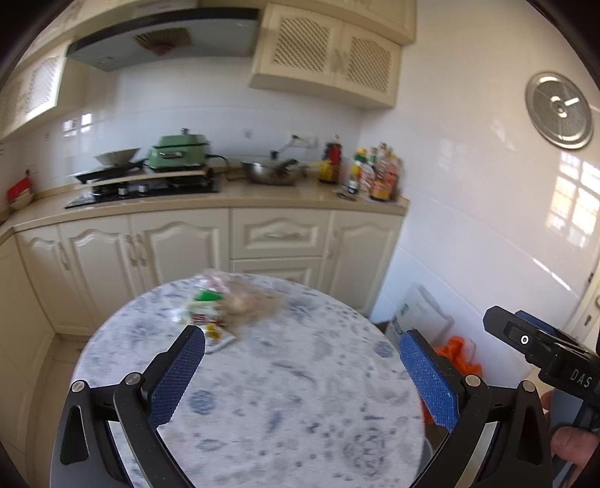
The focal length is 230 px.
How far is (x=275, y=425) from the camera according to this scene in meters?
0.258

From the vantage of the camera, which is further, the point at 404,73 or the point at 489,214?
the point at 404,73

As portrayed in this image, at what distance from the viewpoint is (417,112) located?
87.6cm

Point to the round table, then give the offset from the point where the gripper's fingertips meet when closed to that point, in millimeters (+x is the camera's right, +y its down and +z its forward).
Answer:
[300, 394], offset (0, 159, 176)

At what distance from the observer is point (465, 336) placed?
739mm

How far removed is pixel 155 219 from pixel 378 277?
115.1 cm

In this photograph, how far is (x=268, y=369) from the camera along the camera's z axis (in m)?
0.340

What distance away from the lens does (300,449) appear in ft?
0.757

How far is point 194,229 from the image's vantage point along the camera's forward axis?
828 mm

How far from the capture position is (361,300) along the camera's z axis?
1.352m

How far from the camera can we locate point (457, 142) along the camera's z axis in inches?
28.05

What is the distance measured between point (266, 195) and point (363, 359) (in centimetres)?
72.2

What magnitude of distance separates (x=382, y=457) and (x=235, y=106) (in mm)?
1506

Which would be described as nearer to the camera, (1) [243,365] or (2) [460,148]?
(1) [243,365]

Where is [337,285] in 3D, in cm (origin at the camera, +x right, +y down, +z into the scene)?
(19.5, 12.1, 122.0)

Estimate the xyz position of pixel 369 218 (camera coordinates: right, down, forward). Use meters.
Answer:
(0.326, -0.207, 1.056)

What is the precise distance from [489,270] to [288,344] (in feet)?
2.503

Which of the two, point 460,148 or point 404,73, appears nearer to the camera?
point 460,148
